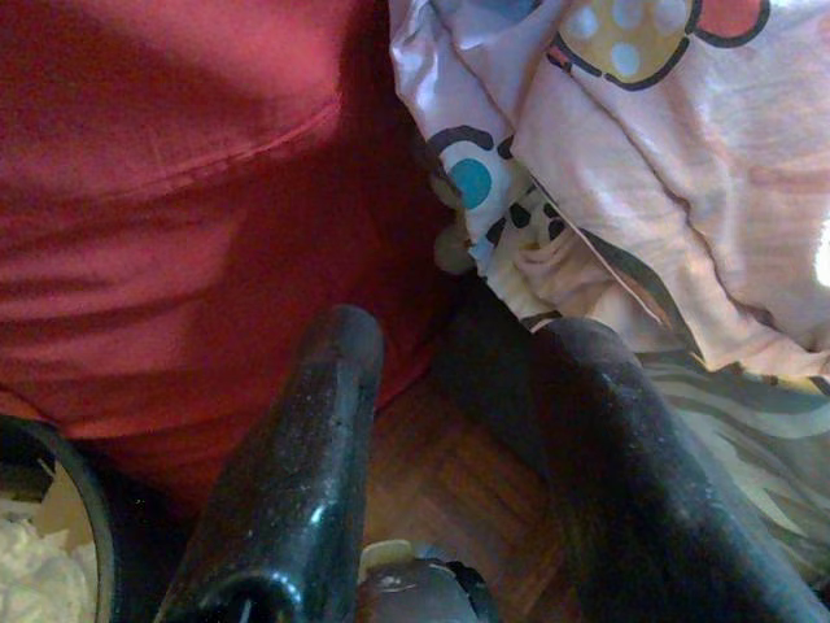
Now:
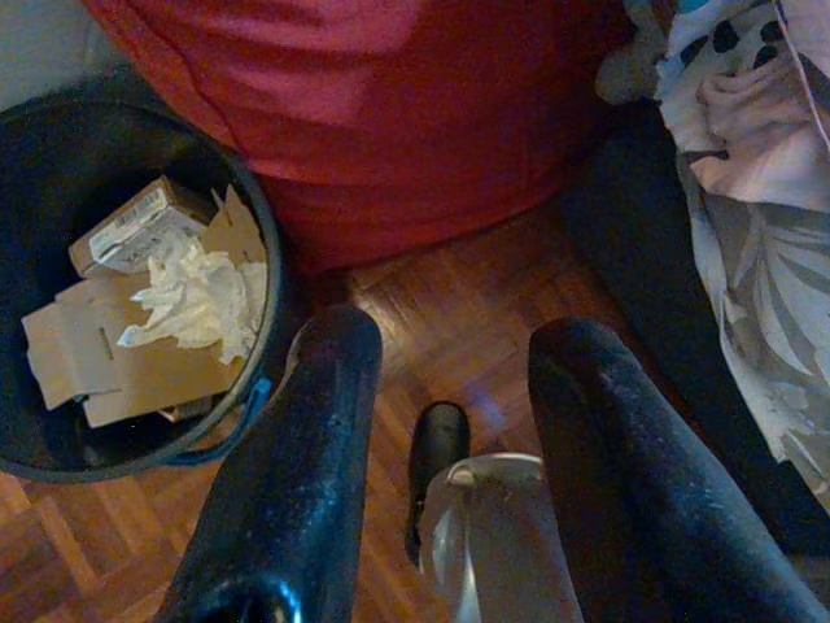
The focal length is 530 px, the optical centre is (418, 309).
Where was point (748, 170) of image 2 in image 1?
hidden
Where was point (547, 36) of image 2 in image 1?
[370, 236]
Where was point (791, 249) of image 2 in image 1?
hidden
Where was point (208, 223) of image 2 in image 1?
[41, 500]
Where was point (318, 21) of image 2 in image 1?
[101, 283]
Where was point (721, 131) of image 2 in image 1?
[546, 296]
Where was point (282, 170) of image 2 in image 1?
[109, 429]
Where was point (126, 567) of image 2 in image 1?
out of view
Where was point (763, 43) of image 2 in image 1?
[549, 219]
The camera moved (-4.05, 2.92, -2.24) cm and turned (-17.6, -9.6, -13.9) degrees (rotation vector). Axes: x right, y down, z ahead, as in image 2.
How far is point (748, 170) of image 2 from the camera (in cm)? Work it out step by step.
In image 1: hidden, so can't triangulate
Estimated depth ≈ 28.9 cm
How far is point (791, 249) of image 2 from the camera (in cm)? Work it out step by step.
In image 1: hidden, so can't triangulate
Estimated depth ≈ 34.7 cm
